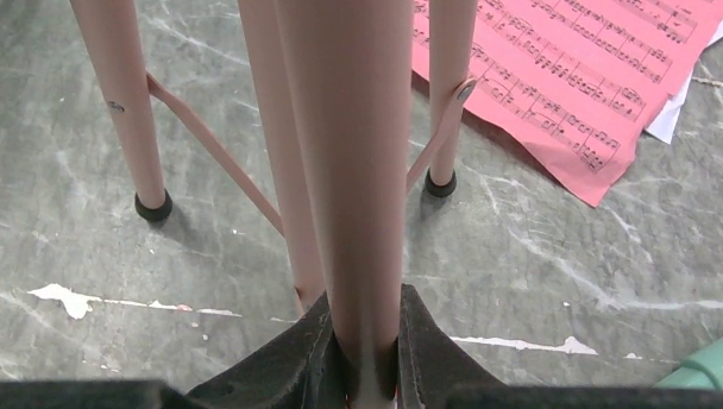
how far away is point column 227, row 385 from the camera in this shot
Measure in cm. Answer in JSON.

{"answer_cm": 7.5}

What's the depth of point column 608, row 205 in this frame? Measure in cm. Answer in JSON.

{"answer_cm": 34.4}

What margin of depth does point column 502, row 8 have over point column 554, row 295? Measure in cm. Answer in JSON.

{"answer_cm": 7.8}

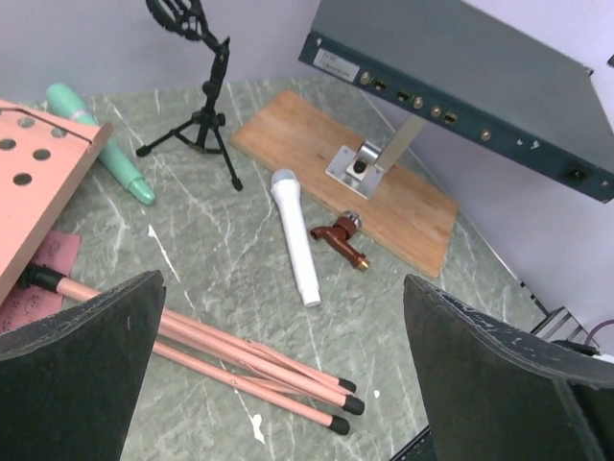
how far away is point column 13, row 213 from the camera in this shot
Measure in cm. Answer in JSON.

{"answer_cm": 45.5}

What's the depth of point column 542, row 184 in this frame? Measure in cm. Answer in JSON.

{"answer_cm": 79.4}

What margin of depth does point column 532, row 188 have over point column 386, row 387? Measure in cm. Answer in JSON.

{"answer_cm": 22.6}

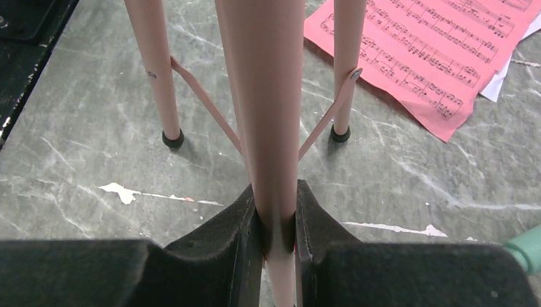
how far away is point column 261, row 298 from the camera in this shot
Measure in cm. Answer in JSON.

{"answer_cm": 27.6}

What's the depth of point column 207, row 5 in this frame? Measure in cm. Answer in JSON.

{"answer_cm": 39.1}

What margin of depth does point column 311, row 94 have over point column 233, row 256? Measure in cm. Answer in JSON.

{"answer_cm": 27.8}

